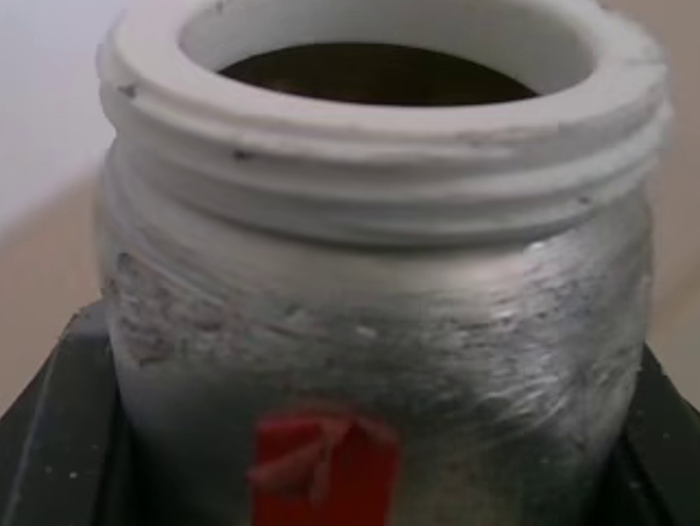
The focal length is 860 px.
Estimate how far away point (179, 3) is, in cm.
6.6
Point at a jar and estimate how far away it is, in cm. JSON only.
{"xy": [382, 273], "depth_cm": 5.4}
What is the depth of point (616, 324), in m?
0.060
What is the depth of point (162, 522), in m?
0.070
